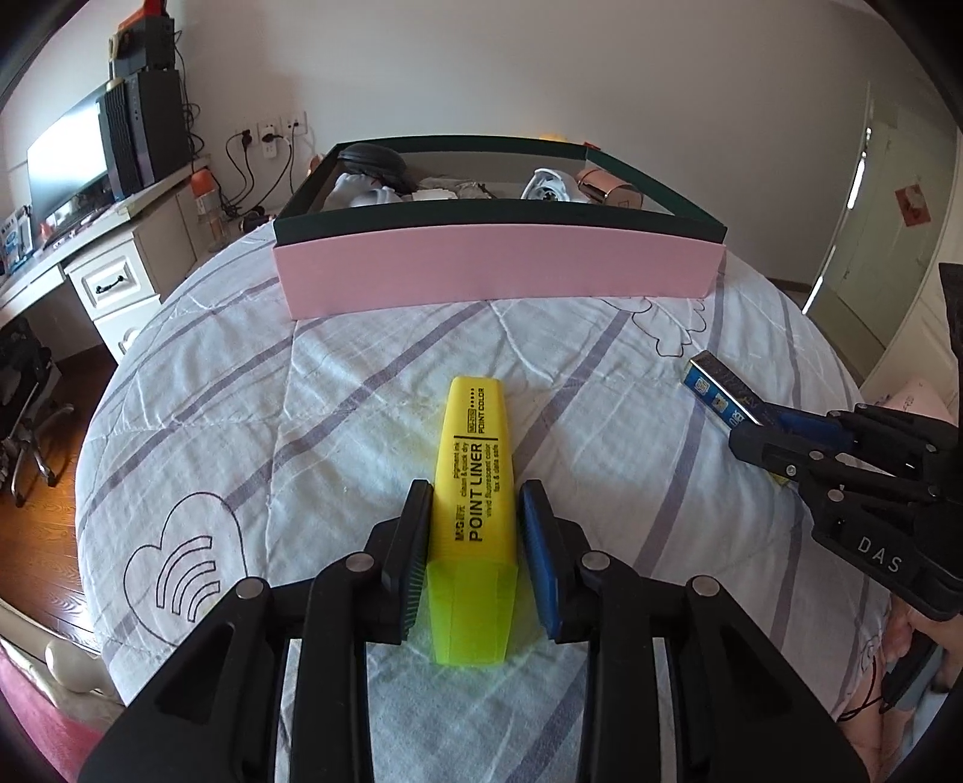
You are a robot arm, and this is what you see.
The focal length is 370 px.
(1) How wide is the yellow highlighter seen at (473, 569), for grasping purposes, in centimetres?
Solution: Somewhere near 2.3 centimetres.
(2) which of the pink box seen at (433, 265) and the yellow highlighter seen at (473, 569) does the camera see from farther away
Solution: The pink box sits farther back.
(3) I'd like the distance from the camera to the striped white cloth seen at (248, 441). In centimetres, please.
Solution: Estimated at 12.9 centimetres.
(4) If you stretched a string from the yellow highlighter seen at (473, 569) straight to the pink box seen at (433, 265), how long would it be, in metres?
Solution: 0.149 metres
